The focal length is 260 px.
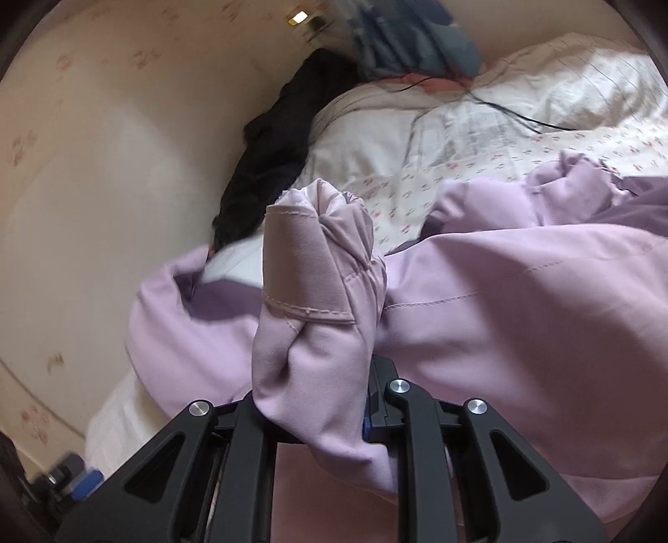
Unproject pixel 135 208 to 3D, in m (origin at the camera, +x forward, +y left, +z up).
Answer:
(0.494, 0.501, 0.166)

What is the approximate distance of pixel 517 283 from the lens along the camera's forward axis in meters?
0.092

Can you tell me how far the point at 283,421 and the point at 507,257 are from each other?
112mm

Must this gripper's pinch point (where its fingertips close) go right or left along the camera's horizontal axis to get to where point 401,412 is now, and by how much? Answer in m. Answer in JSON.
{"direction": "right", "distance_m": 0.022}

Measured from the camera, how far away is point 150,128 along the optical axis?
509 millimetres

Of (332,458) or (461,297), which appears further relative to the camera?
(461,297)

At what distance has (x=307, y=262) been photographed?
7.0 centimetres

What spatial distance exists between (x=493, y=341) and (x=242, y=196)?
0.524 metres

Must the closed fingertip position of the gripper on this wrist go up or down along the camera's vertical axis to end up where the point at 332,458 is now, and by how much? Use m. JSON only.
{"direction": "down", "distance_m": 0.020}

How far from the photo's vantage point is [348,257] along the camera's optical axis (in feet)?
0.248

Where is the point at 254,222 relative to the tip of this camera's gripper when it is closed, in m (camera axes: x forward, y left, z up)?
(0.385, 0.164, 0.143)

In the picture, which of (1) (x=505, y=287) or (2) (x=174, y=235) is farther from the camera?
(2) (x=174, y=235)

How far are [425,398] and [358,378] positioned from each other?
0.024 metres

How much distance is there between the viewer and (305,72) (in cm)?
58.1

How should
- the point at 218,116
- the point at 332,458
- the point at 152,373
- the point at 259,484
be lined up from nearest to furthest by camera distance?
the point at 259,484, the point at 332,458, the point at 152,373, the point at 218,116

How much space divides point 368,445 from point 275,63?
3.625 ft

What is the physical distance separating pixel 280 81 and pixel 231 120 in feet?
0.978

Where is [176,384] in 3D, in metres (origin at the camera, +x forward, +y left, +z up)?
(0.145, 0.111, -0.080)

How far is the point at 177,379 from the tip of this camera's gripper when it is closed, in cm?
11.9

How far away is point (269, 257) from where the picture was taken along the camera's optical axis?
0.074 meters

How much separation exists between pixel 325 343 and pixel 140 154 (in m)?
0.758

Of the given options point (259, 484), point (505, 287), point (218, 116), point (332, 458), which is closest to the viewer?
point (259, 484)

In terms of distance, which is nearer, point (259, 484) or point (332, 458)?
point (259, 484)

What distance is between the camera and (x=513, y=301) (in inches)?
3.60

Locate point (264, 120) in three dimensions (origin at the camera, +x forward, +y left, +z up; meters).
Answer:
(0.497, 0.154, 0.350)

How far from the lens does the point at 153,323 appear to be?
176 mm

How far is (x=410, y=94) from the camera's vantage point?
0.460 metres
